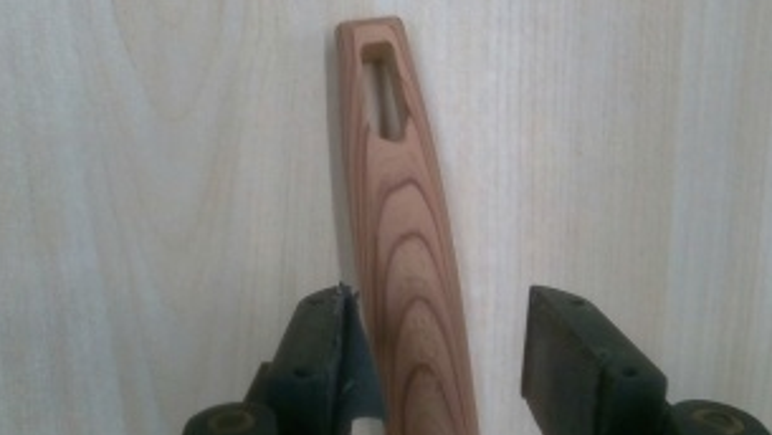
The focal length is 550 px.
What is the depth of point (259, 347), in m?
0.14
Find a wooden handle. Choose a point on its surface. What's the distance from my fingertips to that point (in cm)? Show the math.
Where the fingertips would meet: at (432, 325), depth ≈ 11.2 cm
Wooden handle: at (403, 236), depth ≈ 12.1 cm
Ahead = object depth − fingertip depth = 12.1 − 11.2 = 0.9 cm
Right of the fingertips ≈ -0.6 cm
Down from the fingertips ≈ -1.9 cm
Straight-line distance = √(ahead² + right² + down²) = √(0.9² + (-0.6)² + (-1.9)²) = 2.2 cm
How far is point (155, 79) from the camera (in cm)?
12.7
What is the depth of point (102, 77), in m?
0.13
